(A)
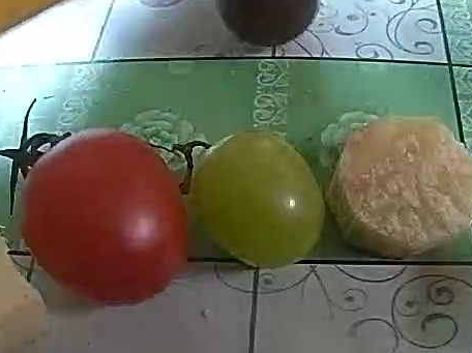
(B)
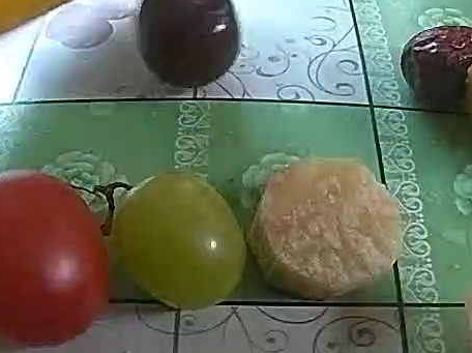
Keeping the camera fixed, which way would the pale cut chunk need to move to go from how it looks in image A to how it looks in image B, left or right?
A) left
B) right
A)

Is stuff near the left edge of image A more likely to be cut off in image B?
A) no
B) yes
B)

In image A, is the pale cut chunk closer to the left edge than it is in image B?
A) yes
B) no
B)

